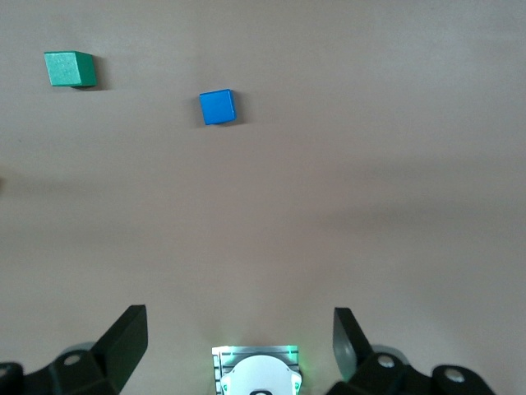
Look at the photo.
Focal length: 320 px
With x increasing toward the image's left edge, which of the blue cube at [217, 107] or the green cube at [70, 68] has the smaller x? the blue cube
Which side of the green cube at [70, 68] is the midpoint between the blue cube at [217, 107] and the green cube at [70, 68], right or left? right
